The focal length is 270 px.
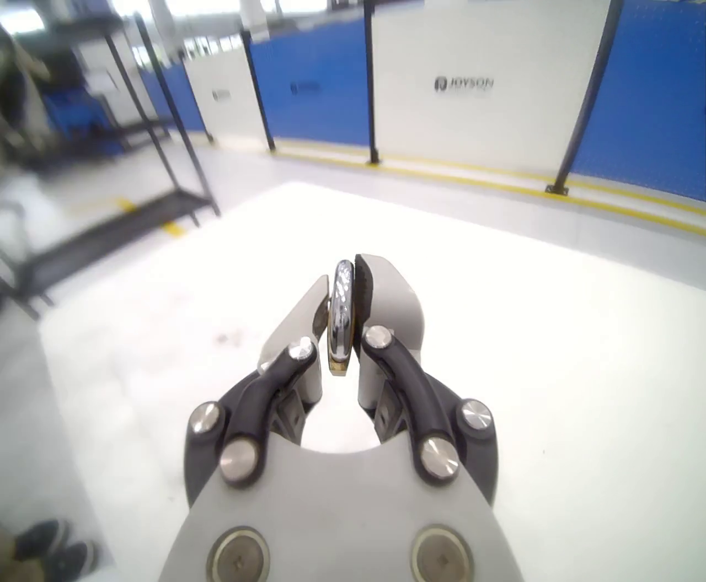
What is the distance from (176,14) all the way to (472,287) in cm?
529.1

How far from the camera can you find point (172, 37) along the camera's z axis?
3.364 meters

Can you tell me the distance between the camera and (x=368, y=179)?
85.12 inches

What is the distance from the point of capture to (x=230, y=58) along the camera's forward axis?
2.608 m

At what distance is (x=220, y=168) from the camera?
9.841 feet

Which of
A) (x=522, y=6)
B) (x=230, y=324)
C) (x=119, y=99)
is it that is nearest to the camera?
(x=230, y=324)

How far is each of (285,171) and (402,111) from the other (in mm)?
1201

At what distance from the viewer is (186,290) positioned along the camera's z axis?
1.350ft

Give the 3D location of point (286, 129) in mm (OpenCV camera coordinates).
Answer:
(-657, -1661, 2839)

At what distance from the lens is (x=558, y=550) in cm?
16.3

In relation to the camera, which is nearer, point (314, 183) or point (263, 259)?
point (263, 259)

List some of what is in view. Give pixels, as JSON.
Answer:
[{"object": "lock", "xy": [340, 314]}]

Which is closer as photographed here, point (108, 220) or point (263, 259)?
point (263, 259)

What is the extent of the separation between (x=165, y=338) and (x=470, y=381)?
370mm

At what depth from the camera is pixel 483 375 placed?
0.871 feet

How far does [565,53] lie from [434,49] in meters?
0.788

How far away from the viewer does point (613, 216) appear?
1.399 meters

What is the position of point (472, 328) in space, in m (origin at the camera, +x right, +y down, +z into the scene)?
(0.148, 0.054, 0.309)
